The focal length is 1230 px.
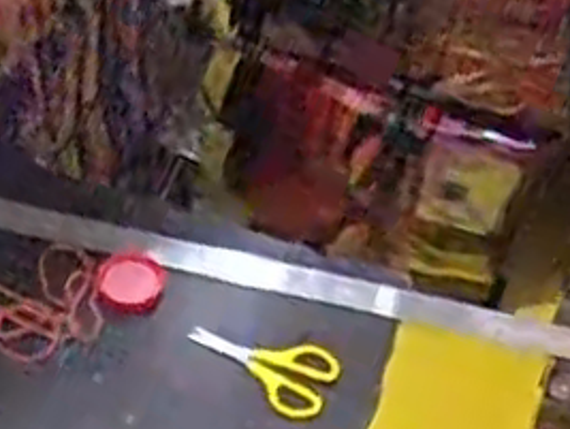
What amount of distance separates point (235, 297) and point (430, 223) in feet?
2.863

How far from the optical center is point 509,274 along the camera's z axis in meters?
1.914

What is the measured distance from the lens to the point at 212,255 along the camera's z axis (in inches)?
39.75

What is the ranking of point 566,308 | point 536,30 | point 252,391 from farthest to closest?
point 566,308, point 536,30, point 252,391

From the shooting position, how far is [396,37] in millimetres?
1670

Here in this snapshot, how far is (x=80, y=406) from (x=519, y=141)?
987 mm

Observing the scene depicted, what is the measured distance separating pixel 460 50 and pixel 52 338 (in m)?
0.880

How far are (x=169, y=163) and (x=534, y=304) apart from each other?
60.6 cm

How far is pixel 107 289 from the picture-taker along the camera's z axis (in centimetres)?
99.1

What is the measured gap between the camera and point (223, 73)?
5.760ft

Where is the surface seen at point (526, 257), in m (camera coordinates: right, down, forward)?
(0.361, 0.064, 1.894)

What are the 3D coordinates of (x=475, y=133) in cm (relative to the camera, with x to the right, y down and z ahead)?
(26.1, -11.2, 172.8)

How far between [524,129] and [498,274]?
271 mm

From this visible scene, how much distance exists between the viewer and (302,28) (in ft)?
5.565

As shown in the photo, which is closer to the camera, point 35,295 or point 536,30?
point 35,295

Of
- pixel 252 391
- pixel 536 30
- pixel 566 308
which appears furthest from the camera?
pixel 566 308

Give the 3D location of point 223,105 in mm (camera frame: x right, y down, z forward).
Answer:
(-90, -158, 1793)

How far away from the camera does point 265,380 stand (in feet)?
3.073

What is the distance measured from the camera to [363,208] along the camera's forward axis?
1.829m

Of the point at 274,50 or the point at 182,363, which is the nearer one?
the point at 182,363

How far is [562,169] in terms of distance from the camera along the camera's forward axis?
179.0cm

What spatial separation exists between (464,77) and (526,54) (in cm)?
8.7

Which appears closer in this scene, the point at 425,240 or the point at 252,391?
the point at 252,391
